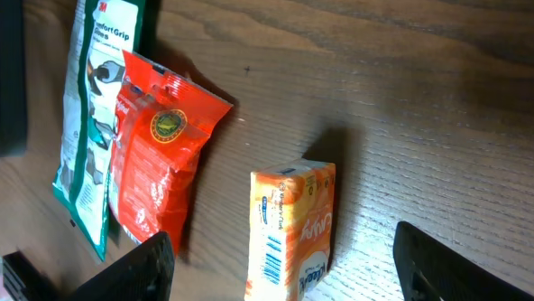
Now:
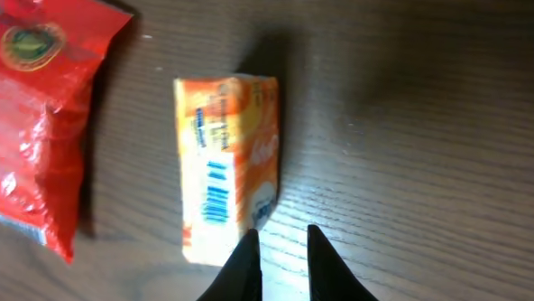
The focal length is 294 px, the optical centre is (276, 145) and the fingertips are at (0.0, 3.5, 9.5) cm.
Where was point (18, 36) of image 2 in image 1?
[160, 118]
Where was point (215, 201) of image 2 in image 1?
[270, 265]
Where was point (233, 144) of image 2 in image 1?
[286, 226]
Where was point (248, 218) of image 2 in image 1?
[296, 282]
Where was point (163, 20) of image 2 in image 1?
[254, 109]
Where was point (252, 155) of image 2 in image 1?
[302, 232]
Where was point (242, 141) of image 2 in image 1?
[294, 224]
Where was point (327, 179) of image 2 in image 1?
[376, 257]
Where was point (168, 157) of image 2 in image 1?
[248, 212]
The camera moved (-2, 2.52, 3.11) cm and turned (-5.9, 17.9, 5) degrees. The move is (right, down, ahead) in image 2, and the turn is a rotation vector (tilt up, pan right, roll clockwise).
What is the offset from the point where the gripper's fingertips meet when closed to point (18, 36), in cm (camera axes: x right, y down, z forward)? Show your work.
Same point in image 1: (160, 118)
Lens distortion: small
Corrected for the turn = (160, 118) rotated by (5.9, -17.9, -5) degrees = (27, 95)
Parallax in y = 95 - 36 = 59 px
Pixels from centre = 95 - 145 = -50 px
Depth = (focal length * move down - pixels from centre * move ahead) / parallax = (294 * 2.52 - (-50) * 3.11) / 59 = (740.88 - (-155.5)) / 59 = 896.38 / 59 = 15.2 cm
Right of the camera ~ -13.5 cm
Down from the camera ~ -5.7 cm
Offset = (right, down, depth) - fingertips = (-13.5, -5.7, 15.2) - (0.0, 3.5, 9.5) = (-13.5, -9.2, 5.7) cm
Between the fingers? no
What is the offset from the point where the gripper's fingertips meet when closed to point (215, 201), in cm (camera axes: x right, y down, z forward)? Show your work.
Same point in image 1: (270, 265)
Lens distortion: small
Corrected for the turn = (270, 265) rotated by (5.9, -17.9, -5) degrees = (186, 240)
Parallax in y = 240 - 201 = 39 px
Pixels from centre = 240 - 145 = 95 px
Depth = (focal length * move down - pixels from centre * move ahead) / parallax = (294 * 2.52 - 95 * 3.11) / 39 = (740.88 - 295.45) / 39 = 445.43 / 39 = 11.4 cm
Right of the camera = (x - centre x) * depth / focal length = (215 - 276) * 11.4 / 294 = -2.4 cm
Down from the camera = (y - centre y) * depth / focal length = (201 - 145) * 11.4 / 294 = 2.2 cm
Offset = (right, down, depth) - fingertips = (-2.4, 2.2, 11.4) - (0.0, 3.5, 9.5) = (-2.4, -1.3, 1.9) cm
Between the fingers? no
